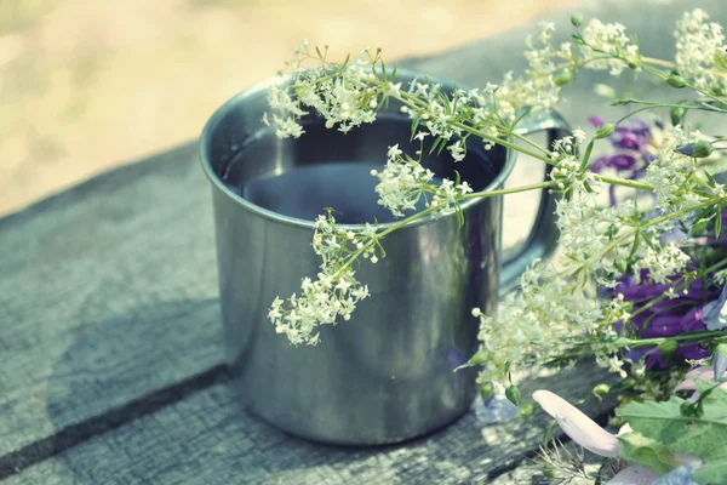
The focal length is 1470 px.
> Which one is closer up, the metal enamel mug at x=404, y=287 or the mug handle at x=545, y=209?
metal enamel mug
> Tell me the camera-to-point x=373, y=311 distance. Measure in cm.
37.3
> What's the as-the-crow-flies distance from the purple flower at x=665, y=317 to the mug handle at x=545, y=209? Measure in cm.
5.5
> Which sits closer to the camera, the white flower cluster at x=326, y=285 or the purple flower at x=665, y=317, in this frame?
white flower cluster
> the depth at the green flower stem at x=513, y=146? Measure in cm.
34.7
